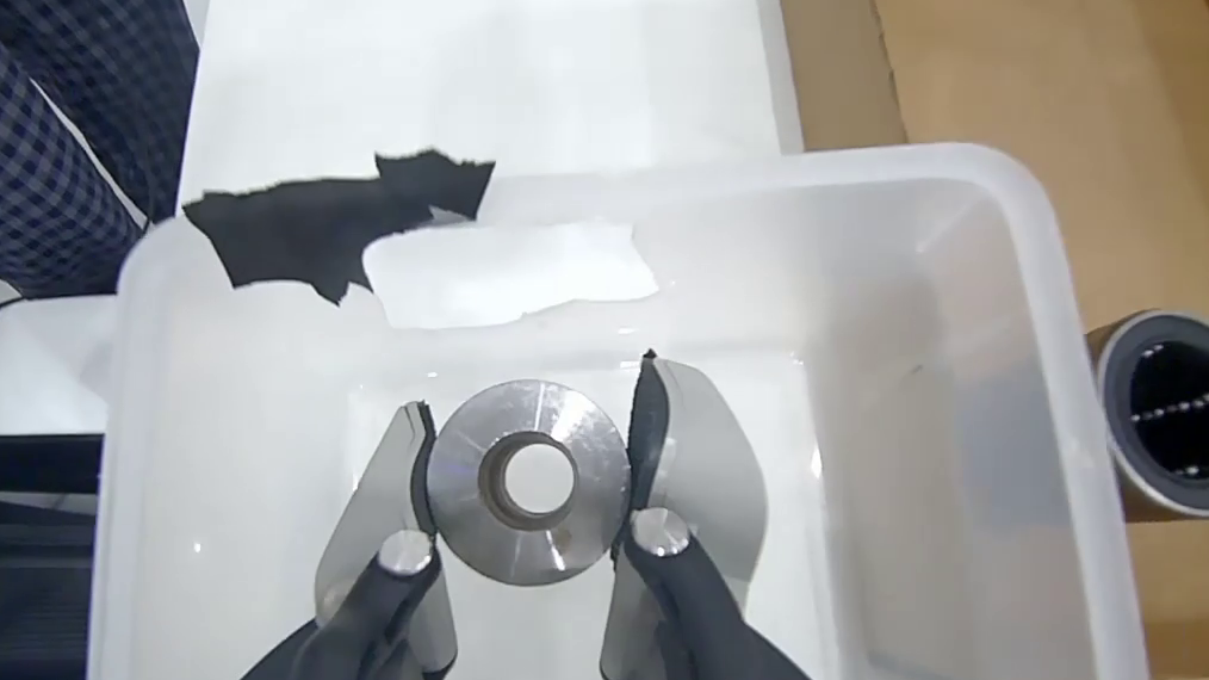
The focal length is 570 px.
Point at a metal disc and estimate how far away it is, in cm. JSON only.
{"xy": [572, 529], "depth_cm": 10.4}
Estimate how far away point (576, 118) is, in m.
0.23
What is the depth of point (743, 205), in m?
0.12
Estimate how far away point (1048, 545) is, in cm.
10.3
